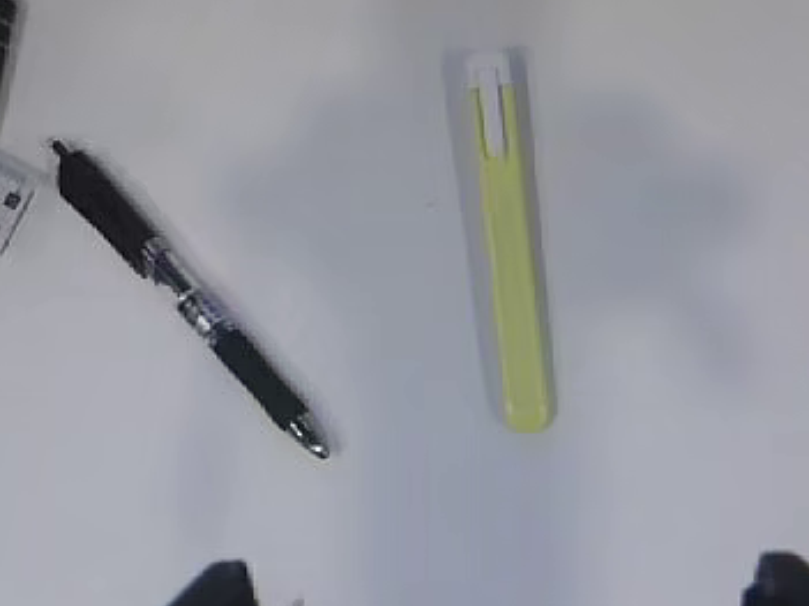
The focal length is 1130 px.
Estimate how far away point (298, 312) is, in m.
0.392
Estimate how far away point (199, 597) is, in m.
0.107
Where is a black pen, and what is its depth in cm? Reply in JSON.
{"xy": [86, 187], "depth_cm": 39.5}
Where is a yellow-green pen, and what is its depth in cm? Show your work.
Location: (489, 72)
Edges: (489, 54), (531, 432)
Size in pixels = sqrt((531 - 489)^2 + (432 - 54)^2) = 380 px
True size ≈ 12.7 cm
Distance = focal length * true size / size in pixels = 1130 * 12.7 / 380 = 37.8 cm
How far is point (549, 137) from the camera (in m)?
0.385
